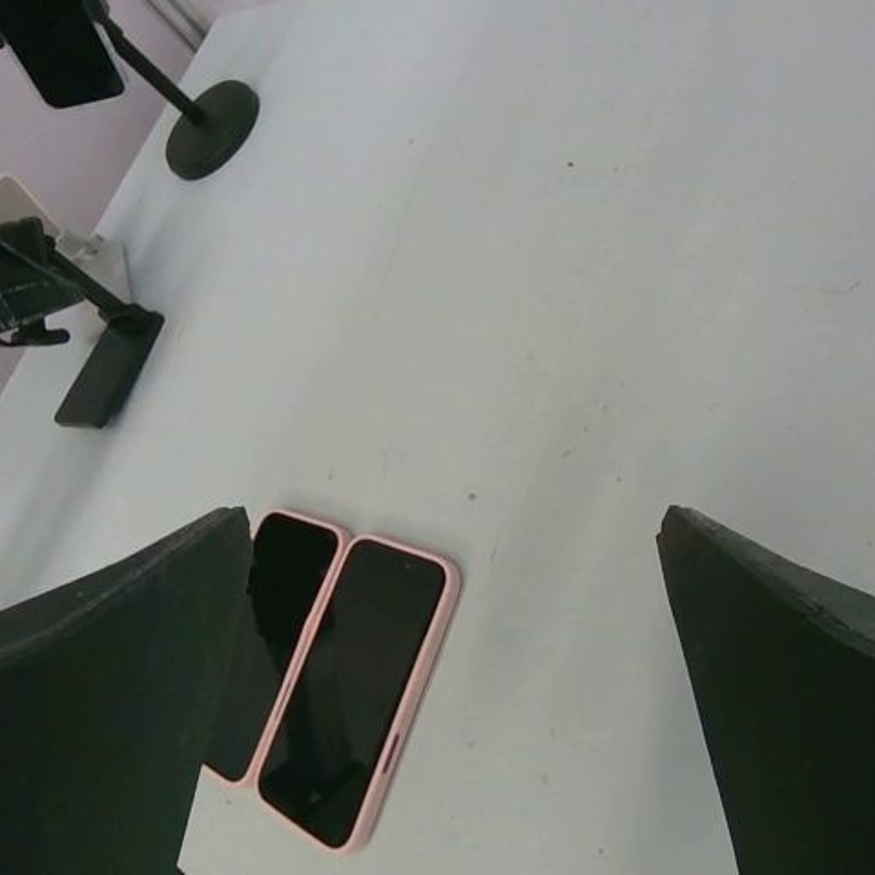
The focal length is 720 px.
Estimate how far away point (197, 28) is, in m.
0.838
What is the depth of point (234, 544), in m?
0.140
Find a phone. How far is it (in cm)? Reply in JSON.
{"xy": [354, 684], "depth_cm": 37.3}
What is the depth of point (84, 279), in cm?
57.6
